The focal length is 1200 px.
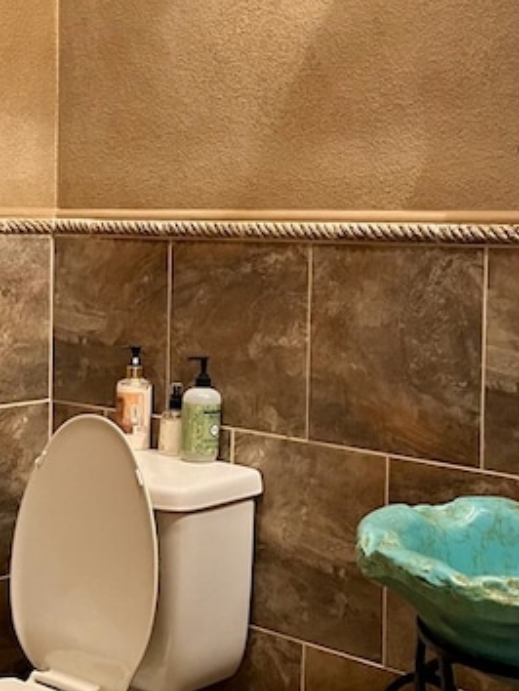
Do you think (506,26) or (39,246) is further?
(39,246)

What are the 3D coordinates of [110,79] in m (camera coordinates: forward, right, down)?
(2.42, -0.31, -0.54)

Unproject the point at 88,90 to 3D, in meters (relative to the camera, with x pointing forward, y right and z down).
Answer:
(2.46, -0.36, -0.53)

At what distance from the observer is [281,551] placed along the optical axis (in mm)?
2159

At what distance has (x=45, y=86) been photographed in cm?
250

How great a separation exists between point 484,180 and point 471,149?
0.18 feet

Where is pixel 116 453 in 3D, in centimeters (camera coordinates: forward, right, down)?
(208, -25, 18)

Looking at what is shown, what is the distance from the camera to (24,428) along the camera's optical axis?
250 centimetres

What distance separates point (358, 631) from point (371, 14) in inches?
40.7

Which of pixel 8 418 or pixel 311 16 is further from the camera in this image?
pixel 8 418

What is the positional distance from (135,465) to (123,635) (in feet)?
0.97

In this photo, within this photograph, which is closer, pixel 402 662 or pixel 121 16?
pixel 402 662

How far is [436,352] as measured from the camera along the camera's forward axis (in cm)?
192

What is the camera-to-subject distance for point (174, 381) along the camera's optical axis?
232 centimetres

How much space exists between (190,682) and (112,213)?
3.00 feet

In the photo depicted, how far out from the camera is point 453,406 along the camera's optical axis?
6.26 feet

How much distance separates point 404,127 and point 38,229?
2.89 feet

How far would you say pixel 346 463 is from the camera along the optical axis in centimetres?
205

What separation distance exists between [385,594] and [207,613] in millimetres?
320

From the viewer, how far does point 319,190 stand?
2.09 m

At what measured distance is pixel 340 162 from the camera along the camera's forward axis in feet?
6.72
